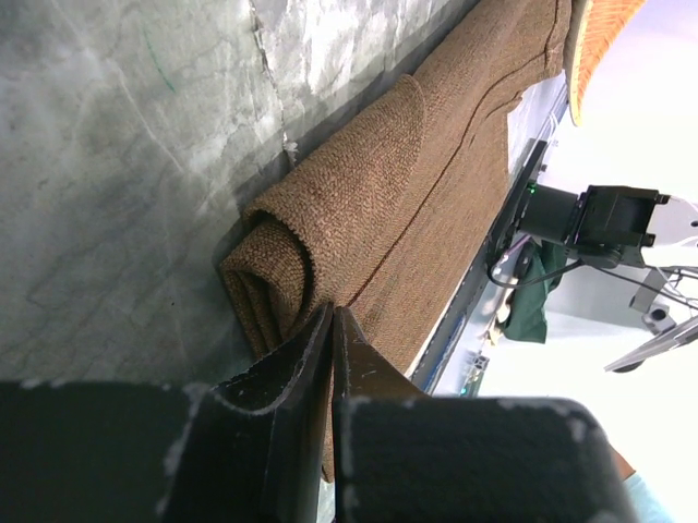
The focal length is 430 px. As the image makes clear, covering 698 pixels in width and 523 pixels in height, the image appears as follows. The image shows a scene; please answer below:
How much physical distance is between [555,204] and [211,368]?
0.478 m

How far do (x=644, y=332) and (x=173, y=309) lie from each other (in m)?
1.202

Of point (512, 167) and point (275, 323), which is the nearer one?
point (275, 323)

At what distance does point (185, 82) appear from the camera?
0.252ft

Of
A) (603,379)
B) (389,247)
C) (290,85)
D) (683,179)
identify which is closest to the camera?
(290,85)

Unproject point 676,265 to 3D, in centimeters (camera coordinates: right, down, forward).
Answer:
(33.1, 0.1, 42.4)

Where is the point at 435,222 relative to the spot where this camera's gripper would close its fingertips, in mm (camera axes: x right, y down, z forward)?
(50, -38, 62)

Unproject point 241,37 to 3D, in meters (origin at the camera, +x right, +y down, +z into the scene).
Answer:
(-0.021, -0.045, 0.084)

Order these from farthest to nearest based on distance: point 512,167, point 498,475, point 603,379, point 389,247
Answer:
1. point 603,379
2. point 512,167
3. point 389,247
4. point 498,475

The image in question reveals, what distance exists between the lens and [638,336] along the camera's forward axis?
102.5 centimetres

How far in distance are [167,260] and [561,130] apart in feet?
2.637

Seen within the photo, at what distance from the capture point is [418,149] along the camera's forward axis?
139mm

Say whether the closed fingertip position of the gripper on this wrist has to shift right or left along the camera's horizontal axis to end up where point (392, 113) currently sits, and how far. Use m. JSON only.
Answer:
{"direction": "right", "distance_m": 0.019}

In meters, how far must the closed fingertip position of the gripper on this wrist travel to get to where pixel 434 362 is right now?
0.286

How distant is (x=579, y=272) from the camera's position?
1037mm

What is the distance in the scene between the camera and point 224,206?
9.6 cm

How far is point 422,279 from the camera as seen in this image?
8.46 inches

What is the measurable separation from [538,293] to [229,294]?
3.008 ft

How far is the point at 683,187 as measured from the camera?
0.694 metres

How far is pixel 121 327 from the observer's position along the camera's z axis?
8.3 cm

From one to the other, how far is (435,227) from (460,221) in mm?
43

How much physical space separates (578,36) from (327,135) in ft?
1.138

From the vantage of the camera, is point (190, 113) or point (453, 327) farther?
point (453, 327)

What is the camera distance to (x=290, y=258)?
3.98 inches

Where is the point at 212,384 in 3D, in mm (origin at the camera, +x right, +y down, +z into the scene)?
(-37, 33, 116)

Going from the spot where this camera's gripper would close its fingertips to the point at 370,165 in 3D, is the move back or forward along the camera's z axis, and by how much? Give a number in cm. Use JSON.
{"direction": "back", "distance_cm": 3.2}

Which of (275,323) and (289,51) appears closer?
(289,51)
